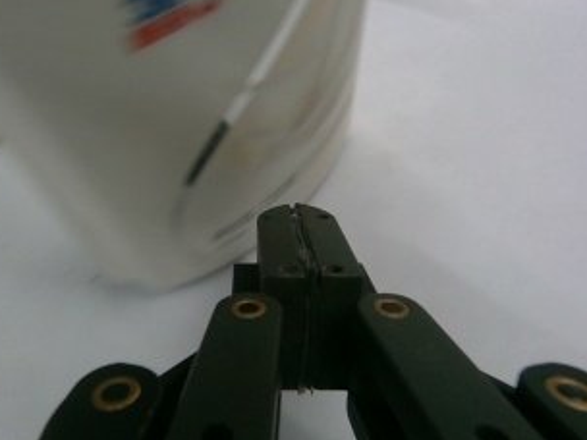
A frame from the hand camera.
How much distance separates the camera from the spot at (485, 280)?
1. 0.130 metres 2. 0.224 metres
1
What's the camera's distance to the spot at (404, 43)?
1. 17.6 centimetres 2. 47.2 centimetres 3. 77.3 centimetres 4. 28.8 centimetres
1
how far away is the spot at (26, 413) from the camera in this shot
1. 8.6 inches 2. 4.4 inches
2
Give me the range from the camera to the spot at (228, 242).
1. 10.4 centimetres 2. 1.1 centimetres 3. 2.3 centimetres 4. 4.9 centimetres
1
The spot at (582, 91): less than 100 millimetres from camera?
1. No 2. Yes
1
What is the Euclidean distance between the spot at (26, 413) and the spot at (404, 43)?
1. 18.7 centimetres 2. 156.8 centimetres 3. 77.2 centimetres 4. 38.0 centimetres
1
